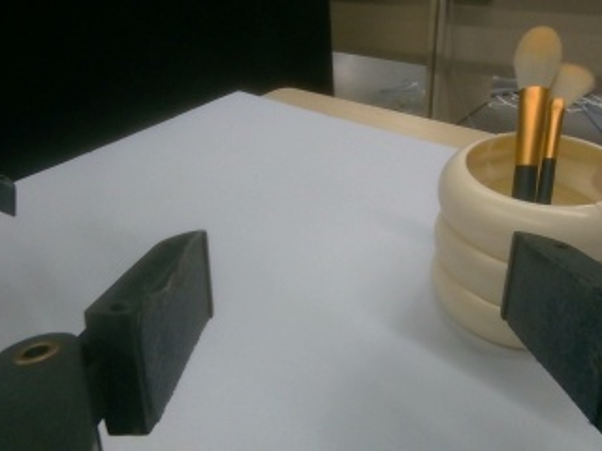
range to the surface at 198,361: 10.3 inches
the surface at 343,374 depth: 9.5 inches
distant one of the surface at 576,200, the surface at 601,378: the surface at 576,200
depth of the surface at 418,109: 82.2 inches
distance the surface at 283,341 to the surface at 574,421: 6.5 inches
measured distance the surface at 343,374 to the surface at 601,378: 7.3 inches
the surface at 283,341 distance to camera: 10.4 inches
